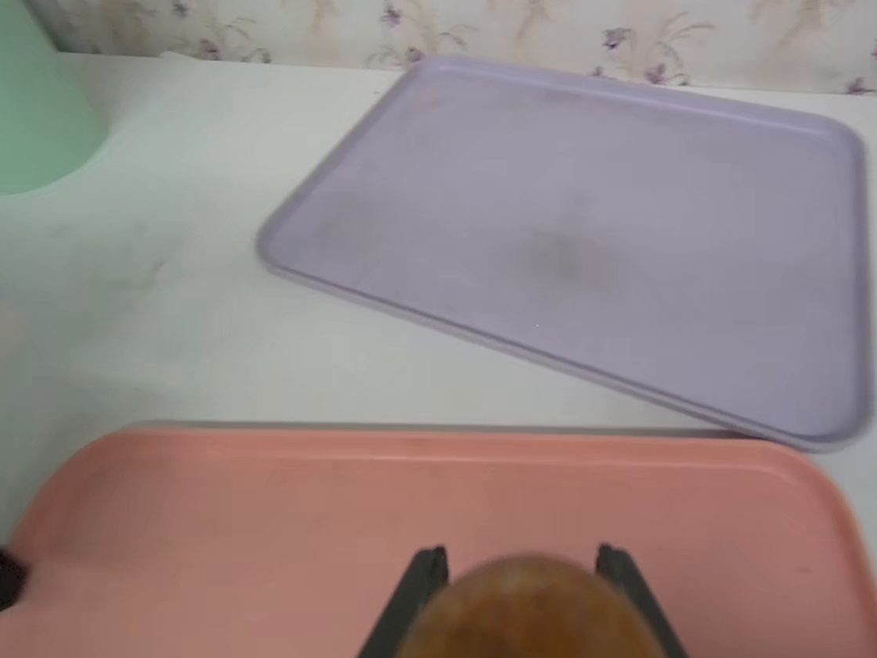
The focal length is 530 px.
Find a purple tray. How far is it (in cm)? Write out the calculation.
Position in the image: (629, 233)
Opposite edges: (349, 133), (868, 302)
Apparent size = √((868 − 349)² + (302 − 133)²) = 546 px
Real size ≈ 38.7 cm
Distance from the camera = focal length × real size / apparent size = 530 × 38.7 / 546 = 37.6 cm
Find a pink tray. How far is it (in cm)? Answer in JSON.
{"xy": [218, 552], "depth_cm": 24.3}
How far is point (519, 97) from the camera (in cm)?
46.5
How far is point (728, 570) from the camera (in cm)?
22.7
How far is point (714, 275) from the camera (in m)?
0.331
